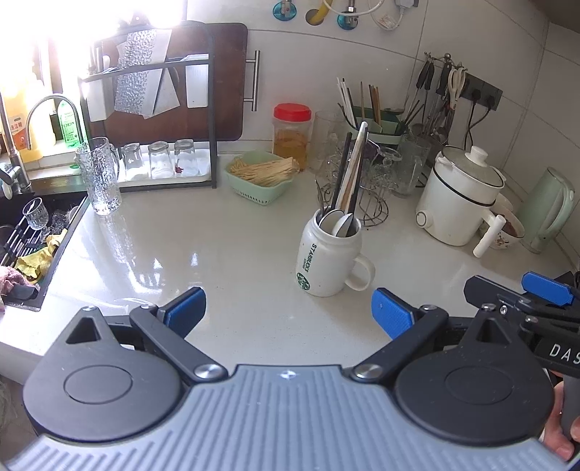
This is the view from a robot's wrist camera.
Depth-wise, of the white counter at [218, 254] and the green basket at [259, 178], the nearer is the white counter.
The distance between the camera and the red-lidded jar at [292, 132] comes out to 24.8 inches.
The long white utensil at [353, 174] lies at a distance from the green basket at [259, 178] of about 9.6 inches.
Relative to the camera, the dish rack at [156, 109] sits at a depth of 19.2 inches.
Measured point to point, the red-lidded jar at [292, 132] and the dish rack at [156, 109] are 12.7 inches apart.
Judging by eye, the long white utensil at [353, 174] is 14.9 inches from the camera.
